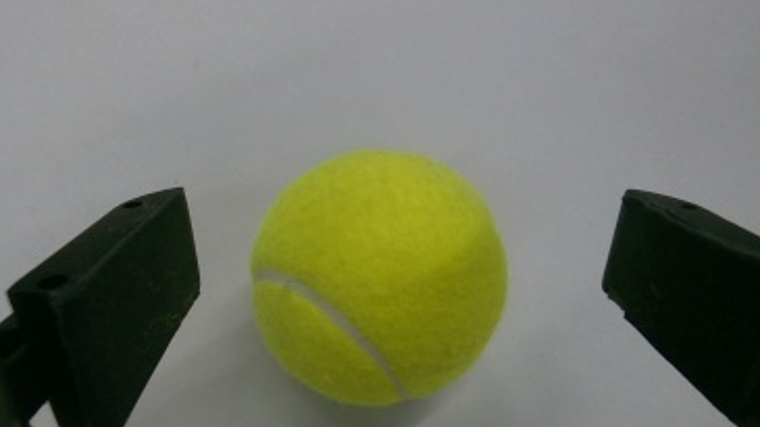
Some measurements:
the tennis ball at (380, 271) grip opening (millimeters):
60
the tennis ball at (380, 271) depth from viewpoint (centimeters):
9
